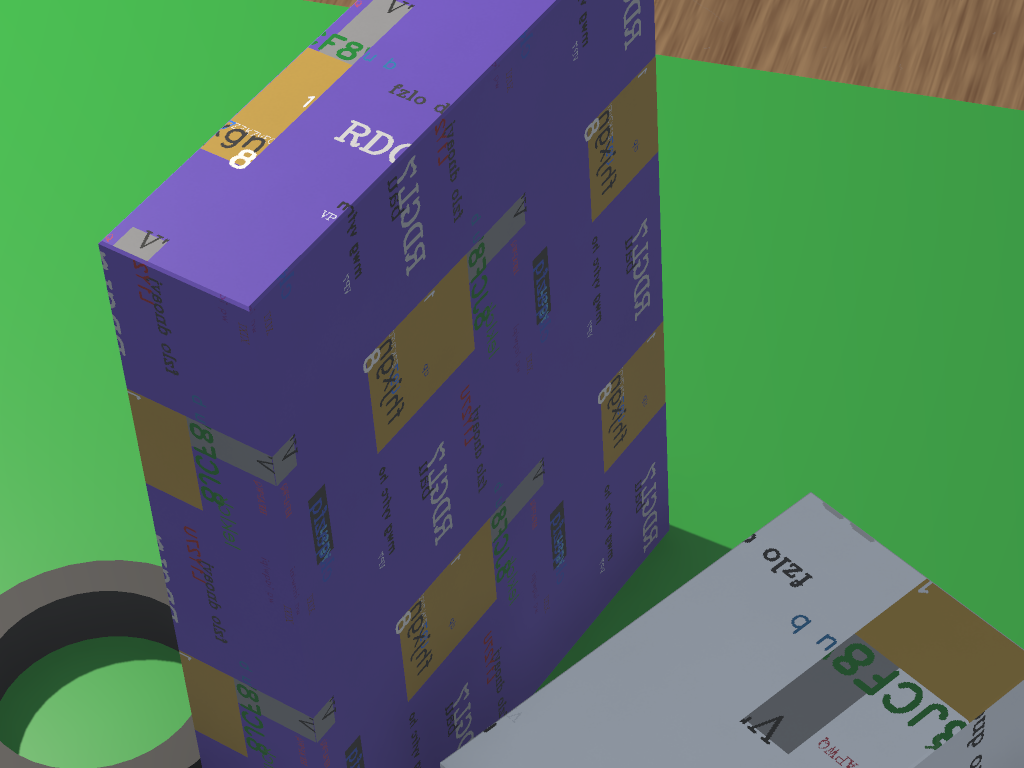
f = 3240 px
<question>How far back from the lens is the spot at pixel (628,275) (centimetres)?</question>
<answer>About 102.6 cm.</answer>
<question>How far is the spot at pixel (186,612) from the spot at pixel (659,4) (centimetres)?</question>
<answer>About 151.5 cm.</answer>
<question>What is the distance between the spot at pixel (628,275) and the spot at pixel (789,51), measured point to point (centimetres)?</question>
<answer>About 137.1 cm.</answer>
